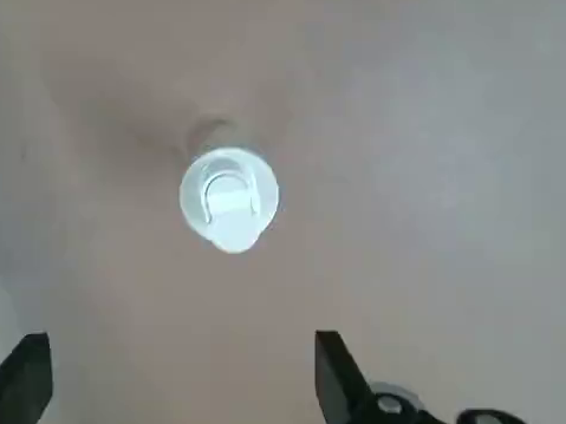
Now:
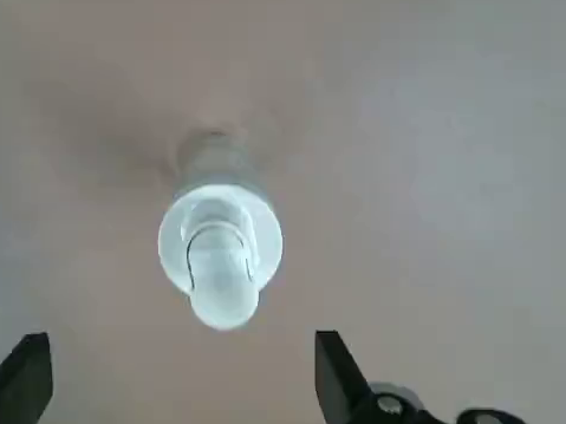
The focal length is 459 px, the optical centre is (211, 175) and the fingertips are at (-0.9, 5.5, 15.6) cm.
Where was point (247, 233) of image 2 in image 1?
[252, 181]
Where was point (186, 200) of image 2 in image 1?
[200, 161]
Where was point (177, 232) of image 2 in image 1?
[195, 185]
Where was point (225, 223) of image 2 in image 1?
[234, 172]
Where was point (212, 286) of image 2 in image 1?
[226, 219]
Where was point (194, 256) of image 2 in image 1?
[211, 198]
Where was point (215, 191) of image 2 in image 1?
[224, 153]
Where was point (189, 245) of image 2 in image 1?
[206, 190]
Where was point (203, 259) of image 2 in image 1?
[219, 199]
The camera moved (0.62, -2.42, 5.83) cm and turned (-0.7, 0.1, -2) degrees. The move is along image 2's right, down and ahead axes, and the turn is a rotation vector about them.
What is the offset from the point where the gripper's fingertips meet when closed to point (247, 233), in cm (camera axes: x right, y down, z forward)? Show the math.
Same point in image 1: (252, 181)
Lens distortion: small
Without the rotation = (252, 181) rotated by (0.7, -0.1, 2) degrees = (251, 177)
Shift in y = 177 - 233 = -56 px
Pixels from centre = 177 - 175 = 2 px
Depth = (focal length * move down - pixels from centre * move ahead) / shift = (459 * (-2.42) - 2 * 5.83) / (-56) = (-1110.78 - 11.66) / (-56) = -1122.44 / (-56) = 20.0 cm
Right of the camera = (x - centre x) * depth / focal length = (247 - 211) * 20.0 / 459 = 1.6 cm
Down from the camera = (y - centre y) * depth / focal length = (233 - 175) * 20.0 / 459 = 2.5 cm
Offset = (right, down, depth) - fingertips = (1.6, 2.5, 20.0) - (-0.9, 5.5, 15.6) = (2.5, -3.0, 4.4) cm
Between the fingers? no
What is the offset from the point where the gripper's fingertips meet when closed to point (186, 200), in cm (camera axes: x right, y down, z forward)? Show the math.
Same point in image 1: (200, 161)
Lens distortion: small
Without the rotation = (200, 161) rotated by (0.7, -0.1, 2) degrees = (200, 155)
Shift in y = 155 - 200 = -45 px
Pixels from centre = 155 - 175 = -20 px
Depth = (focal length * move down - pixels from centre * move ahead) / shift = (459 * (-2.42) - (-20) * 5.83) / (-45) = (-1110.78 - (-116.6)) / (-45) = -994.18 / (-45) = 22.1 cm
Right of the camera = (x - centre x) * depth / focal length = (186 - 211) * 22.1 / 459 = -1.2 cm
Down from the camera = (y - centre y) * depth / focal length = (200 - 175) * 22.1 / 459 = 1.2 cm
Offset = (right, down, depth) - fingertips = (-1.2, 1.2, 22.1) - (-0.9, 5.5, 15.6) = (-0.3, -4.3, 6.5) cm
Between the fingers? no
